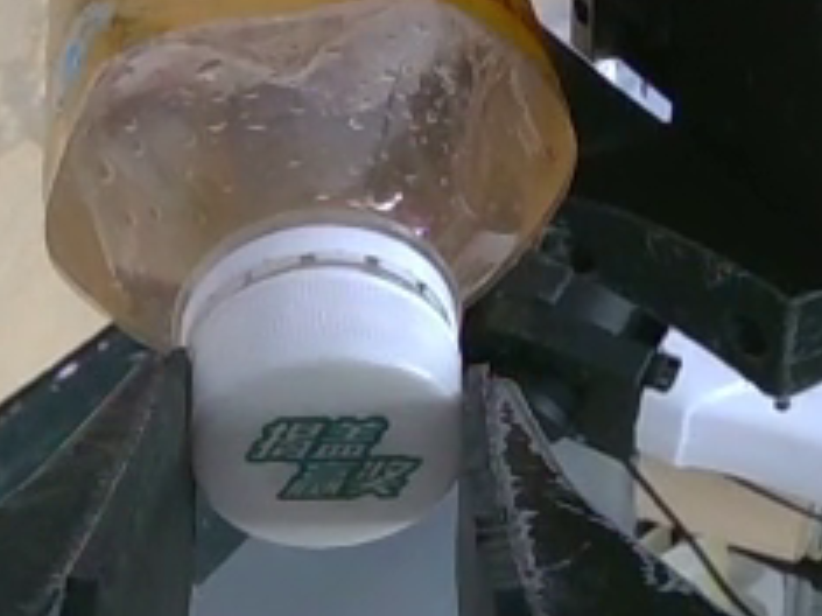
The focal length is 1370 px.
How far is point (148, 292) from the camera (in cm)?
16.8
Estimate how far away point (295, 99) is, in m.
0.16
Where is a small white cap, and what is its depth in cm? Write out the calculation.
Position in the image: (316, 327)
Opposite edges: (311, 229), (334, 544)
Size in the image = √((334 − 311)² + (544 − 229)²) = 316 px
Physical size ≈ 3.2 cm
Depth = focal length × physical size ÷ size in the image = 1370 × 3.2 ÷ 316 = 13.9 cm
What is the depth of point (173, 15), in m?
0.17
